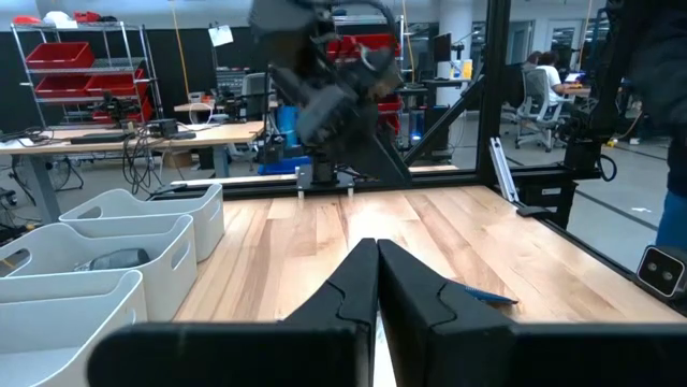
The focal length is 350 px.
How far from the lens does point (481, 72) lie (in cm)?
71.4

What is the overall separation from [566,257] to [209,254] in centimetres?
51.5

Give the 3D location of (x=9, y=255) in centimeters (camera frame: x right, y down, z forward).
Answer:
(-38.4, 6.6, 39.2)

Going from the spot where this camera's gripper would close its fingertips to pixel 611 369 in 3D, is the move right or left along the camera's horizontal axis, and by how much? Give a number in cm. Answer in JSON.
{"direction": "right", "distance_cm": 1.8}

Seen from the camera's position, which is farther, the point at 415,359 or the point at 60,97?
the point at 60,97

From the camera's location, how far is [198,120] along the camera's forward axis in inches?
133.29

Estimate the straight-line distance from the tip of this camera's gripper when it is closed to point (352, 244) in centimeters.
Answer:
43.3

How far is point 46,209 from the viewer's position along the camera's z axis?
7.818 feet

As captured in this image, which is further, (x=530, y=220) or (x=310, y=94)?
(x=530, y=220)

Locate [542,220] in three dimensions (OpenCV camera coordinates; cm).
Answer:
(33.9, 4.0, 59.7)

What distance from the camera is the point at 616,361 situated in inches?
1.40

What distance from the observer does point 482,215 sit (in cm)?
62.6

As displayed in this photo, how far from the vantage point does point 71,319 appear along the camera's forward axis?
1.095 feet

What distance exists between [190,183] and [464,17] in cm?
424.3

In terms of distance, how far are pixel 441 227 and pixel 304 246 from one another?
0.763ft

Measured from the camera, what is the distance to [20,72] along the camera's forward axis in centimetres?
382.0

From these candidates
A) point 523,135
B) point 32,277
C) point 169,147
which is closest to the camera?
point 32,277

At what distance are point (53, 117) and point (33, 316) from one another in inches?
192.45

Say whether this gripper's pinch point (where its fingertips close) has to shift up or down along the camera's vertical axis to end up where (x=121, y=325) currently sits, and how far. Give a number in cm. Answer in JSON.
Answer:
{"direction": "down", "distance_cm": 8.3}

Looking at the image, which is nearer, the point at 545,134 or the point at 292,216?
the point at 292,216

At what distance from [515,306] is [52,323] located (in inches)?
18.74

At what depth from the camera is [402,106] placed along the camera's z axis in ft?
11.956

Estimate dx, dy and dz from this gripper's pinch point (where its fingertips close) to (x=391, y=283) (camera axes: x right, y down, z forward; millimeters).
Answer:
(1, 2, -26)

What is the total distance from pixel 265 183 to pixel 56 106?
4.559 metres

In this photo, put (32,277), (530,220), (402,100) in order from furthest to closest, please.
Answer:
(402,100), (530,220), (32,277)

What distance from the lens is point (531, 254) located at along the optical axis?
49.1 cm

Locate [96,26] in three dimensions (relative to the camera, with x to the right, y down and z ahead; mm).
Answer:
(-2796, -1909, 3835)
